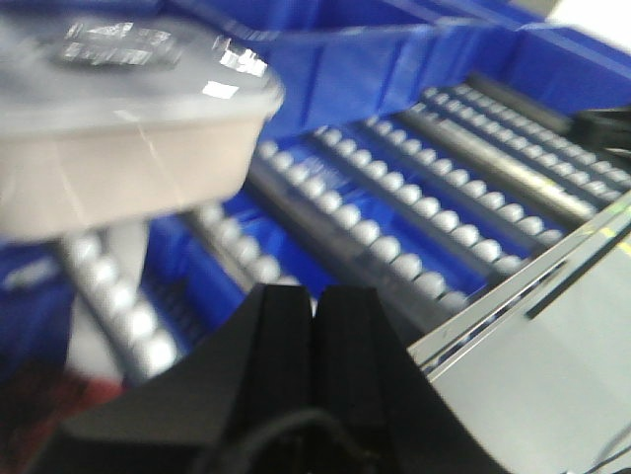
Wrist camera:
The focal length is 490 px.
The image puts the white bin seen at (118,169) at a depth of 17.3 inches.
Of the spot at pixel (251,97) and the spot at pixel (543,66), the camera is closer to the spot at pixel (251,97).
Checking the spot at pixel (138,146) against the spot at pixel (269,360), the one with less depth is the spot at pixel (269,360).
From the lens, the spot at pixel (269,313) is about 4.3 inches away.
